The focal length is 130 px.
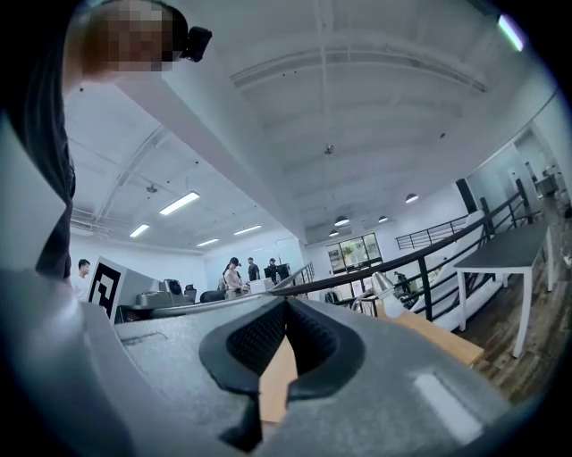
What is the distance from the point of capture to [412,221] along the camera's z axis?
5.84 metres

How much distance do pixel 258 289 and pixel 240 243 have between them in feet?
13.78

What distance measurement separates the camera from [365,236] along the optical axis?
702.1 centimetres

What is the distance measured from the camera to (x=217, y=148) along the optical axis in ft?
2.95

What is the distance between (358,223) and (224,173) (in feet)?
23.98

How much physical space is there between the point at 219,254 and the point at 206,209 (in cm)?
271.3

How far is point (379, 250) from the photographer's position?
6.66m

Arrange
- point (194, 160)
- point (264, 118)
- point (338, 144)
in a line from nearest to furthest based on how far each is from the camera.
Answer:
point (264, 118) → point (194, 160) → point (338, 144)

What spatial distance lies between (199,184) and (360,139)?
435.6 cm

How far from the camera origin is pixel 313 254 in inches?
278.11

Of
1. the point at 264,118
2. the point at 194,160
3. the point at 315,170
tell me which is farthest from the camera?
the point at 315,170

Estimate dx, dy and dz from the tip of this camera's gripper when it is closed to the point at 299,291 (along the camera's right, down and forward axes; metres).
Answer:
(0.129, 0.551, 1.109)

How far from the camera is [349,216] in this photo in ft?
23.21

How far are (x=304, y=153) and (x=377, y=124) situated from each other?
1.95 meters

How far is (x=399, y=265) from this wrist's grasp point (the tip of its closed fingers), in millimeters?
1447

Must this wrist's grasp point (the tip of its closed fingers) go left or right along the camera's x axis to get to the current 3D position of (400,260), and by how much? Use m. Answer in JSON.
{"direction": "right", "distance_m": 1.090}

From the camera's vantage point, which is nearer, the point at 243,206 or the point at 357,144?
the point at 357,144

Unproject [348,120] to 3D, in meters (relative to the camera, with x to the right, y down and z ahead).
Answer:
(1.287, -2.290, 2.248)

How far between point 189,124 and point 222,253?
639.6 cm

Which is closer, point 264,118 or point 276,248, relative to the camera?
point 264,118

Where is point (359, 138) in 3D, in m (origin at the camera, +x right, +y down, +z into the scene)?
(1.827, -2.259, 2.785)

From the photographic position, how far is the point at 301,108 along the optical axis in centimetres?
193.7

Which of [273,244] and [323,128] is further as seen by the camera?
[273,244]

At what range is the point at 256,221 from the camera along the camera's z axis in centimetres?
607.2

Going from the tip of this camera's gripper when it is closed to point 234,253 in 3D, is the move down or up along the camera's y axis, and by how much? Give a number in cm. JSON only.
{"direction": "down", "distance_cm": 111.9}

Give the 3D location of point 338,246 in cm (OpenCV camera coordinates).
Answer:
(278.9, 100.8, 704.2)

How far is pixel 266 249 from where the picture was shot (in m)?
5.93
